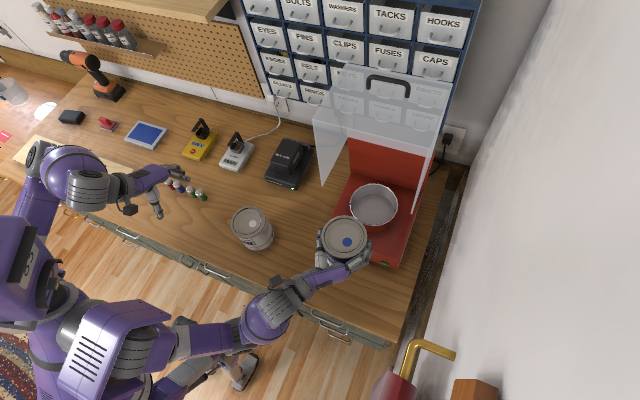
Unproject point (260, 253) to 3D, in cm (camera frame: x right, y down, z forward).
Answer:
(-19.4, 17.4, 110.1)

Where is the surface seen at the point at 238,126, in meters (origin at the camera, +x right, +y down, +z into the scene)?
(-0.330, -0.298, 1.371)

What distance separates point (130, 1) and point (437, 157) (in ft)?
3.267

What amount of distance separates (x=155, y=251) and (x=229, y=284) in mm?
499

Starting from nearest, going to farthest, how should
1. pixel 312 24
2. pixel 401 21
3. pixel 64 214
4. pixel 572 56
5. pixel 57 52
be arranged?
pixel 572 56 < pixel 401 21 < pixel 312 24 < pixel 57 52 < pixel 64 214

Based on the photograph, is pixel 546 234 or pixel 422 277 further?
pixel 422 277

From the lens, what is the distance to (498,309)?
1.197 ft

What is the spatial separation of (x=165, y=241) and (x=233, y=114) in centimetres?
57.9

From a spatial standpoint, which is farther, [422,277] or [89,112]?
[422,277]

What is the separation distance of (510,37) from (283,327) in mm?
824

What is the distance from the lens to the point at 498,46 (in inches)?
29.84

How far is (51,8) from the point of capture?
1.230 metres

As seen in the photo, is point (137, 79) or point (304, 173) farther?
point (137, 79)

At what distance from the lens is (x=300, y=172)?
3.862ft

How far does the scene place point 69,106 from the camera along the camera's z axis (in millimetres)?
1555

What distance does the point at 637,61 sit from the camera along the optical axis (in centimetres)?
23.7

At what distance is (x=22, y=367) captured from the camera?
6.304 feet

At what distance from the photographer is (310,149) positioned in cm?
121.7

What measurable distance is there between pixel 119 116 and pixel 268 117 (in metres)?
0.683

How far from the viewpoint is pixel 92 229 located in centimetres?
230.2

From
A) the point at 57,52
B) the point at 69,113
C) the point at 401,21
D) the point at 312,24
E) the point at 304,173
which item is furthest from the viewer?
the point at 57,52

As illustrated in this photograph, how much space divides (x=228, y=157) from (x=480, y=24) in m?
0.903

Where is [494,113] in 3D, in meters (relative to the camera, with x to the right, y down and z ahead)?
(0.473, -0.235, 0.918)
